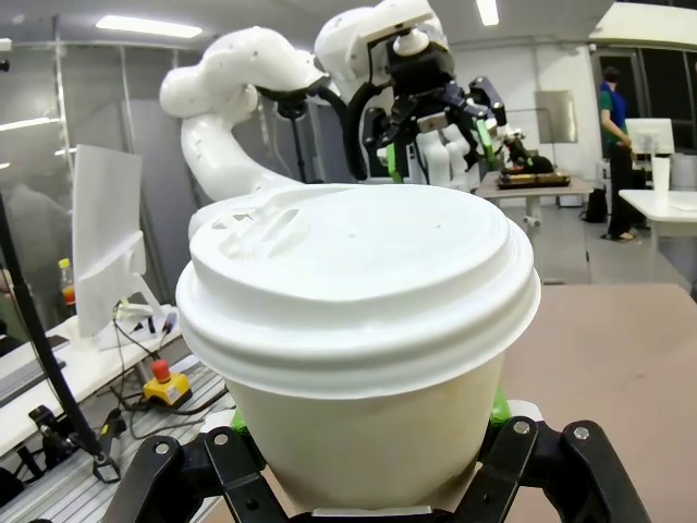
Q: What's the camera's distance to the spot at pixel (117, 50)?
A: Close to 266 centimetres.
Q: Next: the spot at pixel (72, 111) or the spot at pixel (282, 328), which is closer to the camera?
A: The spot at pixel (282, 328).
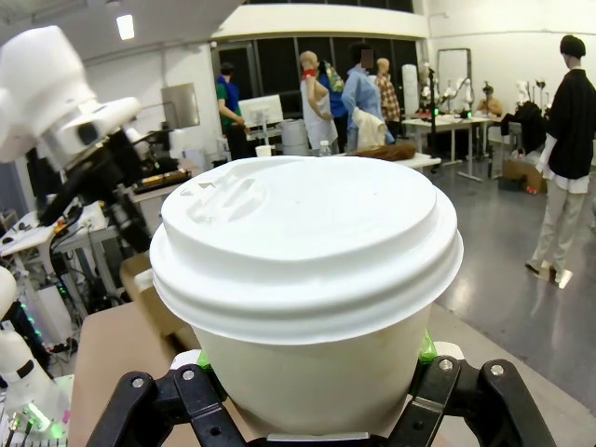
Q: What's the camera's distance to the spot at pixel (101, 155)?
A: Close to 32 centimetres.
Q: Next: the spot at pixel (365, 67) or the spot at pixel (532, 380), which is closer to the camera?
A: The spot at pixel (532, 380).
